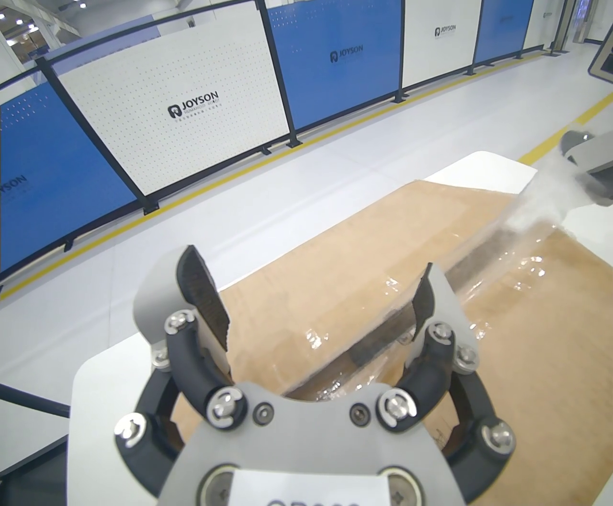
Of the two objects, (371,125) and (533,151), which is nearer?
(533,151)

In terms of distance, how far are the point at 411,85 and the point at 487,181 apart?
2935mm

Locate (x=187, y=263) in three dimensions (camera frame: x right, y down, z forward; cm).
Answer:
(-4.9, 0.4, 8.9)

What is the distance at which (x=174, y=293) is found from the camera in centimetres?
7.7

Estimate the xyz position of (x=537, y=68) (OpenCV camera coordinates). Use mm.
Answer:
(3261, -2676, 2874)

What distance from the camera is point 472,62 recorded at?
282.7cm

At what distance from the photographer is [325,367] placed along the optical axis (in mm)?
126

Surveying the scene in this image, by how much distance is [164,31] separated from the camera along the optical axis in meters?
1.40

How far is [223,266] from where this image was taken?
4.474ft

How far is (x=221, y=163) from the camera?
207.7 cm

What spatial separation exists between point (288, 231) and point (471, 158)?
1.08m

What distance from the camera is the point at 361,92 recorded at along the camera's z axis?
2391 mm

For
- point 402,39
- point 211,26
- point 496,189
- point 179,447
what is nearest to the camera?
point 179,447

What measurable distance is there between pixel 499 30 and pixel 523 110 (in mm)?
1754

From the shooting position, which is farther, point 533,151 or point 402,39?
point 402,39

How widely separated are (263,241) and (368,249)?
4.294ft

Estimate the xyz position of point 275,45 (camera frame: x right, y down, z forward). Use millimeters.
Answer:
(-306, -1674, 1765)

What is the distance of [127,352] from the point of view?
1.188ft

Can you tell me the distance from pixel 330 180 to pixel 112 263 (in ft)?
5.61

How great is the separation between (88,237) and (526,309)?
269.4 cm

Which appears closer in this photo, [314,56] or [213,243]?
[213,243]

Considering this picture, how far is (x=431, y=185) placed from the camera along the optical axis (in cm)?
24.3

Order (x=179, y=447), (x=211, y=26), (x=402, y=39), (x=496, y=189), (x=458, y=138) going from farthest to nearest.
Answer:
(x=402, y=39), (x=458, y=138), (x=211, y=26), (x=496, y=189), (x=179, y=447)
